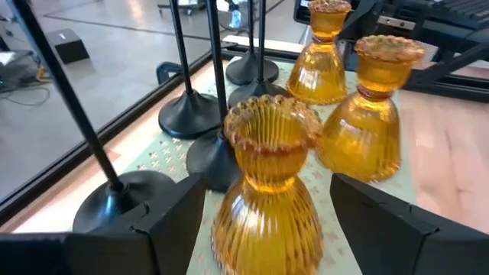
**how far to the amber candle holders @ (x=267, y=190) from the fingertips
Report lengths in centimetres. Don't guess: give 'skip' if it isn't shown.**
Roughly 0.5 centimetres.

